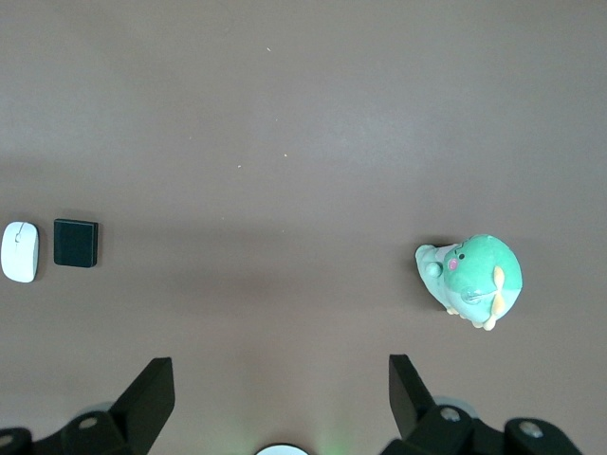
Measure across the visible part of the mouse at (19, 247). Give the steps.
Physical span ≈ 10.9 cm
Edge pixels: (17, 280), (21, 222)
Span in the image = sqrt((21 - 17)^2 + (280 - 222)^2) = 58 px
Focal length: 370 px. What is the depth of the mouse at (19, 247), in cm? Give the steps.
Distance from the camera = focal length * physical span / span in the image = 370 * 10.9 / 58 = 69.5 cm
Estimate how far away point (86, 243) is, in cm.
65.2
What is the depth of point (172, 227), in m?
0.66
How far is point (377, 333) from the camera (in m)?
0.69
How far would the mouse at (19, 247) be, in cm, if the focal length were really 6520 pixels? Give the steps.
Distance from the camera = focal length * physical span / span in the image = 6520 * 10.9 / 58 = 1225.3 cm
